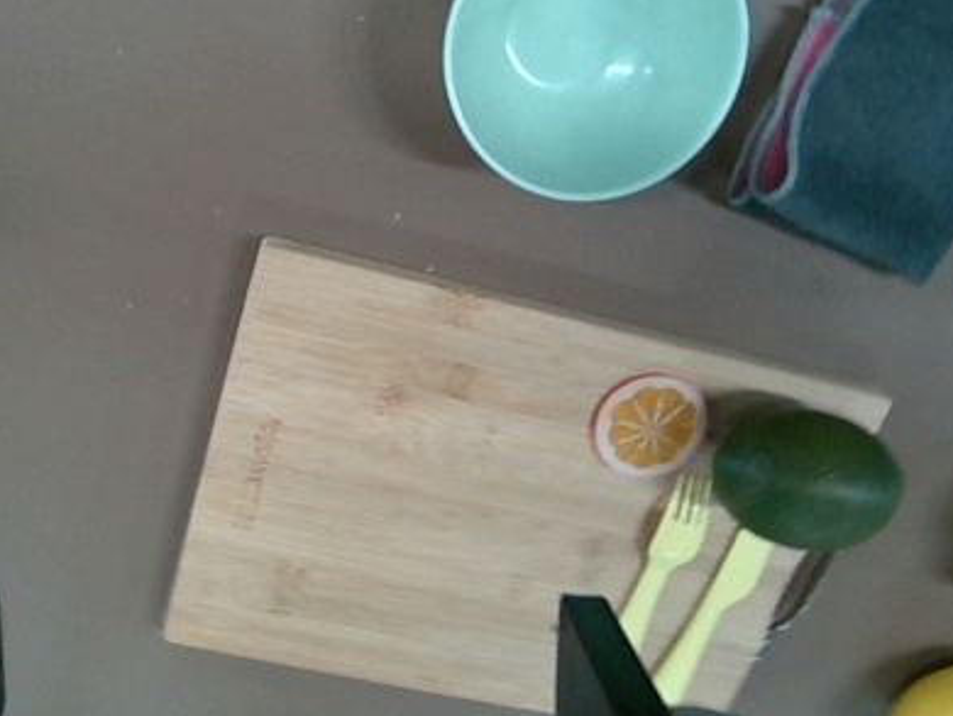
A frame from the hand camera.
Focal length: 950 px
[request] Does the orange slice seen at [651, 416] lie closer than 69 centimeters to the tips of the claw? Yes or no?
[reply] Yes.
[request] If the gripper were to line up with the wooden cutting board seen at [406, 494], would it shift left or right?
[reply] Right, I think.
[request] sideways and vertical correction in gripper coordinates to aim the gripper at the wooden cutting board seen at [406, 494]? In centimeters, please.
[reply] It's 4.3 centimeters to the right and 9.1 centimeters down.
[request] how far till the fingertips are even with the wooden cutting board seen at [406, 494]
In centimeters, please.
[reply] 31.2 centimeters.
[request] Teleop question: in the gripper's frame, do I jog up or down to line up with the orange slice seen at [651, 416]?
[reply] To aim directly at the orange slice seen at [651, 416], the end effector must shift, in its own frame, down.
